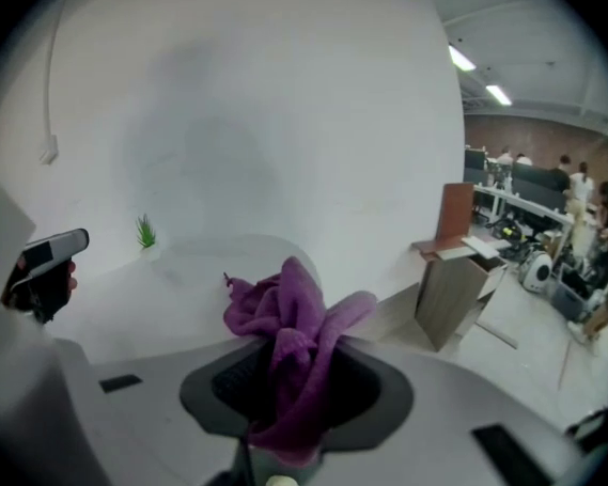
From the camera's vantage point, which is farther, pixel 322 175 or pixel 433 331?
pixel 433 331

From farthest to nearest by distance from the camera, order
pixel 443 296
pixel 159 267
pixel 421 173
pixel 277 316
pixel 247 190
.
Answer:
pixel 443 296
pixel 421 173
pixel 247 190
pixel 159 267
pixel 277 316

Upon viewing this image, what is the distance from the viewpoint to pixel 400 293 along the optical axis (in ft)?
3.126

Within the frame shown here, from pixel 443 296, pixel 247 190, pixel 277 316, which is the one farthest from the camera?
pixel 443 296

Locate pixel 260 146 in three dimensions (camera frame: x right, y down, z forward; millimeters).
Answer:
(-127, -283, 427)

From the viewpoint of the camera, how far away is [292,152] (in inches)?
18.09

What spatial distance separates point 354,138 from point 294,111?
21.8 cm

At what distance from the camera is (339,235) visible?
2.054 ft

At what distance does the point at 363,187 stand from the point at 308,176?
0.732ft

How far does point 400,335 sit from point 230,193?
138.3cm

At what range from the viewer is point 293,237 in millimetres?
572

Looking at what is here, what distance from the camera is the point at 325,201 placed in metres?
0.555

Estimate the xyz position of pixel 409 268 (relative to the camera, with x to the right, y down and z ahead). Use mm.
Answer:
(640, 150, 870)

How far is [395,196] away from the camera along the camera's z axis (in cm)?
63.6

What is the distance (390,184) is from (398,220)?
0.593 ft

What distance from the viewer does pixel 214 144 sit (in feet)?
1.267

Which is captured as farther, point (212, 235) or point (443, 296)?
point (443, 296)

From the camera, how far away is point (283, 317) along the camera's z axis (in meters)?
0.099

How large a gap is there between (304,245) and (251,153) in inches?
13.92

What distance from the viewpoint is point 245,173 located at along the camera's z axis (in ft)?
1.463

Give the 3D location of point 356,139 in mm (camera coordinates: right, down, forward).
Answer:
(181, -360, 496)

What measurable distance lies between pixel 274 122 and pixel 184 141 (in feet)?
0.866

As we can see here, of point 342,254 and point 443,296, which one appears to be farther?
point 443,296
